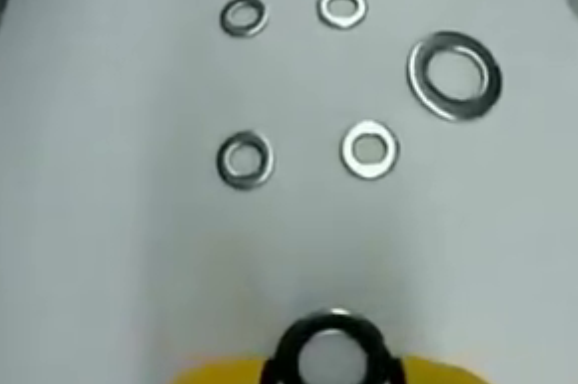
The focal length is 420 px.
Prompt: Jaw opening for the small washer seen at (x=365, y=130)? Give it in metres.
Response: 0.02 metres

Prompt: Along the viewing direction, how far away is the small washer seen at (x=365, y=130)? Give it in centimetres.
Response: 14 centimetres

